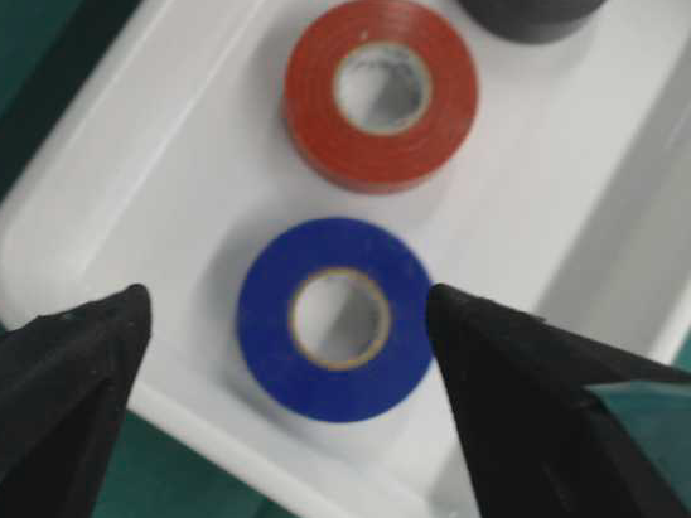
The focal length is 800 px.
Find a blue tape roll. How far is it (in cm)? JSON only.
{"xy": [319, 392], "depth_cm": 28.7}
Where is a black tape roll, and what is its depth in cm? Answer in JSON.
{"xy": [527, 9], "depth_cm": 31.7}
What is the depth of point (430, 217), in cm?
32.2
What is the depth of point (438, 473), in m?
0.31
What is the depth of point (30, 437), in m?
0.10
